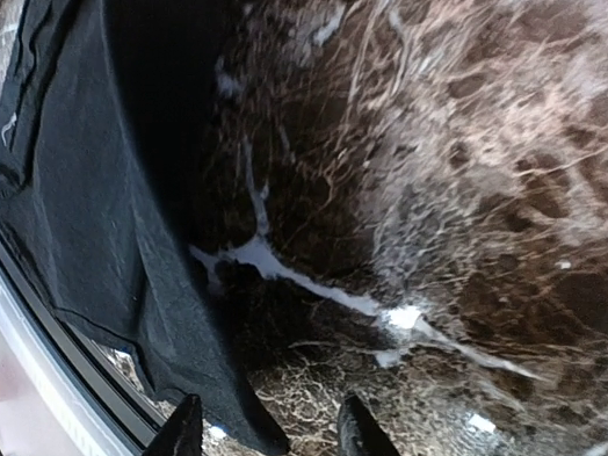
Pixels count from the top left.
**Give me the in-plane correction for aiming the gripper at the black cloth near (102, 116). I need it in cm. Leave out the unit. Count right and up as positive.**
[-8.6, 5.0]

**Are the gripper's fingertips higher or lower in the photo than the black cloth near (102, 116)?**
lower

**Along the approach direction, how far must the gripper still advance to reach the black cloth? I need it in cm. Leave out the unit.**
12.7

